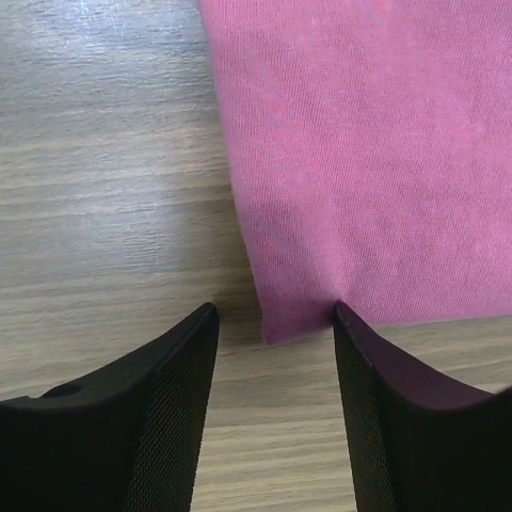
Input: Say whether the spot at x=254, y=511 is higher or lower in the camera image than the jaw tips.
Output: The spot at x=254, y=511 is lower in the camera image.
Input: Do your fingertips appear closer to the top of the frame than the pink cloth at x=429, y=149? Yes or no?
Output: No.
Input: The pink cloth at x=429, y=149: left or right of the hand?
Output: That's right.
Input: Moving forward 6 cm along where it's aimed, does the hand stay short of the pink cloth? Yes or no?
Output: No
